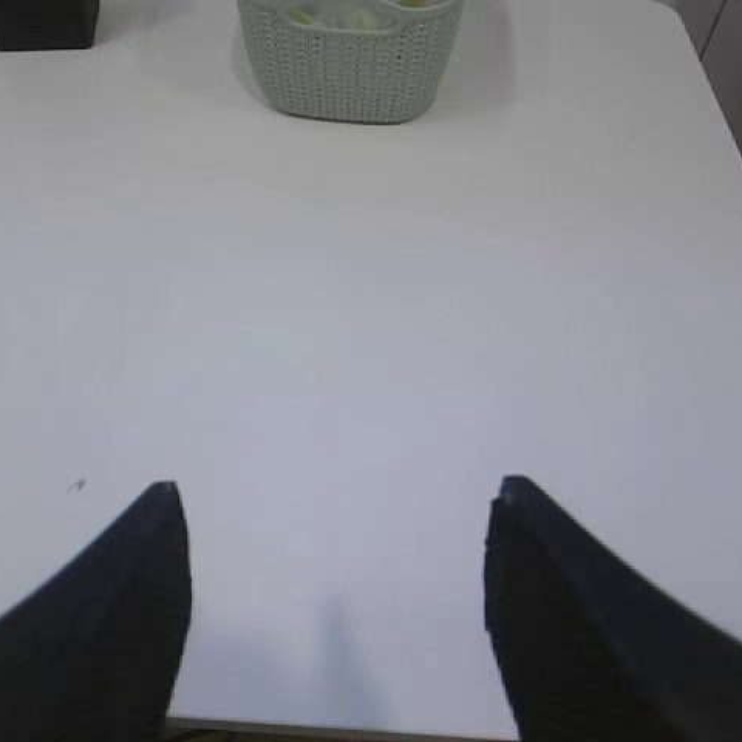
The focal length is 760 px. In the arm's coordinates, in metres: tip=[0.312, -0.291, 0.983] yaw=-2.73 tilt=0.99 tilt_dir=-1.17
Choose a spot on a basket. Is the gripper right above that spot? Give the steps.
Basket: pixel (316, 73)
Spot straight below the gripper: (316, 695)
Gap right in the image: about 0.001 m
Gap up in the image: about 0.376 m
Image right, in the arm's axes = (cos(yaw), sin(yaw)) = (cos(-2.73), sin(-2.73)) = (-0.916, -0.400)
Image up, in the arm's axes = (-sin(yaw), cos(yaw)) = (0.400, -0.916)
Move = gap right * image right + gap up * image up = 0.001 * (-0.916, -0.400) + 0.376 * (0.400, -0.916) = (0.149, -0.345) m
Goal = tip + move = (0.312, -0.291) + (0.149, -0.345) = (0.461, -0.636) m
Distance to move = sqrt(0.149^2 + (-0.345)^2) = 0.376 m
Lined up (within 0.02 m)? 0.376 >= 0.02, so no
